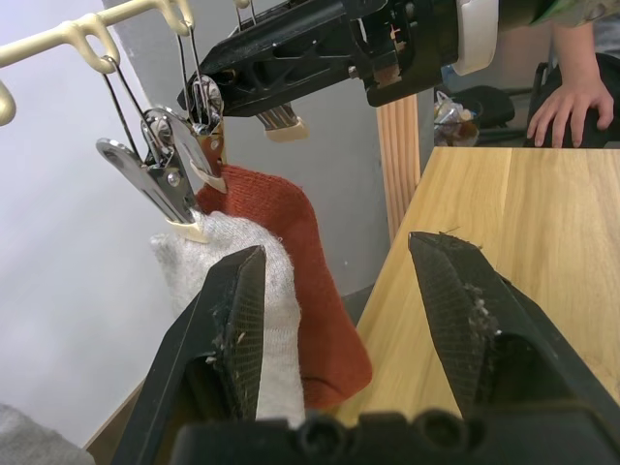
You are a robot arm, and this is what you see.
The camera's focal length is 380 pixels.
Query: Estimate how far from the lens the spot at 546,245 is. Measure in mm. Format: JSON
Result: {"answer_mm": 351}
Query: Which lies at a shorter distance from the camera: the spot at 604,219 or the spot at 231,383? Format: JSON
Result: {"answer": "spot at 231,383"}
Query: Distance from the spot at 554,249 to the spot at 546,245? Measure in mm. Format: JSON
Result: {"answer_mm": 8}
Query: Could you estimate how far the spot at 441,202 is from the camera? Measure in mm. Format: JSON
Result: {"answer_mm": 431}
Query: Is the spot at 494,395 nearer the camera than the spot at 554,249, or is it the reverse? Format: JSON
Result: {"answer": "spot at 494,395"}
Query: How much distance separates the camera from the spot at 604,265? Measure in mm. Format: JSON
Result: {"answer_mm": 322}
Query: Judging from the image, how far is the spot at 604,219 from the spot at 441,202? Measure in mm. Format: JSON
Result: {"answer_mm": 152}
